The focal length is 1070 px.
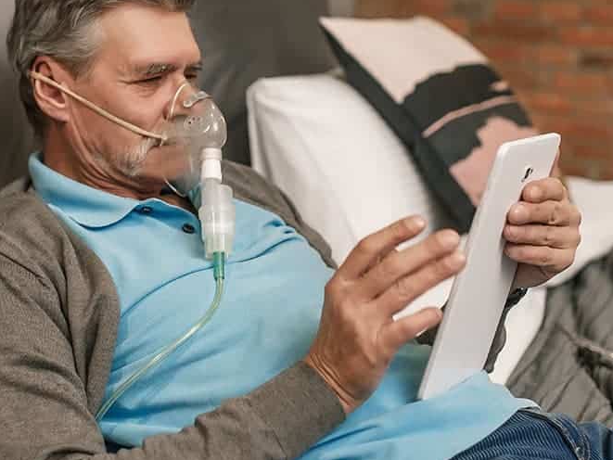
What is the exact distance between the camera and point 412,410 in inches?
43.6

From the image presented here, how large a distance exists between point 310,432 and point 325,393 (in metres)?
0.04

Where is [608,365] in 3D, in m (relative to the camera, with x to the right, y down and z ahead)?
(0.46, 0.20, 1.62)

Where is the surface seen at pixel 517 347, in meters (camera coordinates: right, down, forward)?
(0.32, 0.18, 1.65)

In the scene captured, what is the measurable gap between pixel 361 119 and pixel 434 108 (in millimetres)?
139

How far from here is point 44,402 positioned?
3.26ft

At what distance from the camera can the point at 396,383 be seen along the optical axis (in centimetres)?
117

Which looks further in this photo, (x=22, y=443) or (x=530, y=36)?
(x=530, y=36)

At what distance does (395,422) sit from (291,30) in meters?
1.11

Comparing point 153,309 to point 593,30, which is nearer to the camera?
point 153,309

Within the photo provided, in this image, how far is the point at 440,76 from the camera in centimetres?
201

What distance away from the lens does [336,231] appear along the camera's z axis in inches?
68.4

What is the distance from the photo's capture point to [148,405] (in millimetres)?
1139

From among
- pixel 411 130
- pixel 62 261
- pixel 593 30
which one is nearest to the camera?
pixel 62 261

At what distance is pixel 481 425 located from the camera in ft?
3.64

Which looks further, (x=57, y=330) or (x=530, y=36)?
(x=530, y=36)

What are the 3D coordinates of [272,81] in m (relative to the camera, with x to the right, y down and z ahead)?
(-0.06, -0.25, 1.82)

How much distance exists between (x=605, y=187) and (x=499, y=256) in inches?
51.9

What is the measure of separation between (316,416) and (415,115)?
0.98 meters

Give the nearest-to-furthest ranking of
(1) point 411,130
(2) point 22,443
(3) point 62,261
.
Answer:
(2) point 22,443 → (3) point 62,261 → (1) point 411,130

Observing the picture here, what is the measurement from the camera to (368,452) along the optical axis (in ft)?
3.56

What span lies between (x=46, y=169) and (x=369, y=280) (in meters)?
0.47

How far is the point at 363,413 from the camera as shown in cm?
114
